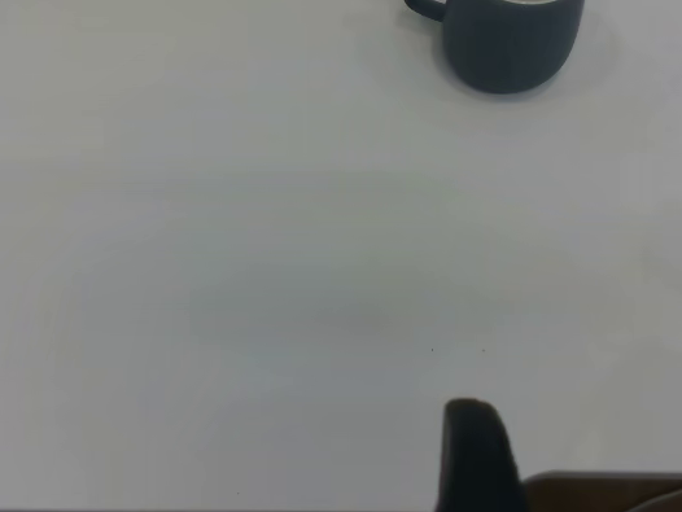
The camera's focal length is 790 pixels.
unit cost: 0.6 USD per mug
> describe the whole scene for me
A wrist or gripper camera looks at a mostly empty white surface. A dark rounded object with a handle, like a mug, is cut off by the top edge. A blurry black piece, probably part of the gripper, and something brown show at the bottom right.
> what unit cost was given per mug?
0.6 USD
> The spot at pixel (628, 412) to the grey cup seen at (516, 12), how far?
25.2 centimeters
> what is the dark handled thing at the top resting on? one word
Surface
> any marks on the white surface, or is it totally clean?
It's mostly plain, with a few tiny dark specks.
